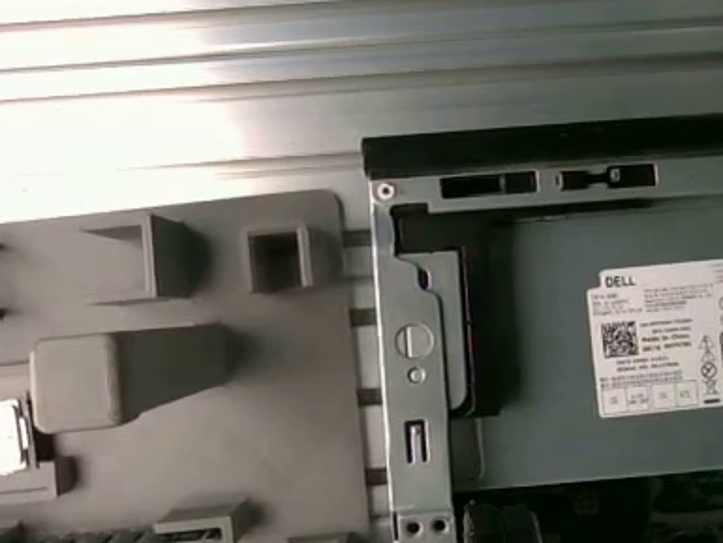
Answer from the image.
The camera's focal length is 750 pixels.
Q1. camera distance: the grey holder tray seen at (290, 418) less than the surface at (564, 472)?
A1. no

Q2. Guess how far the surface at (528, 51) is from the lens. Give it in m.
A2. 0.373 m

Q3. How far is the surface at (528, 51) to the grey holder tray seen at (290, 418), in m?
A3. 0.221 m

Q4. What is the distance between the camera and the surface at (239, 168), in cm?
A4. 38.7 cm

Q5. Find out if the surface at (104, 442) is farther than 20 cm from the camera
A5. yes

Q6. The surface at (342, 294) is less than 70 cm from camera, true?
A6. yes

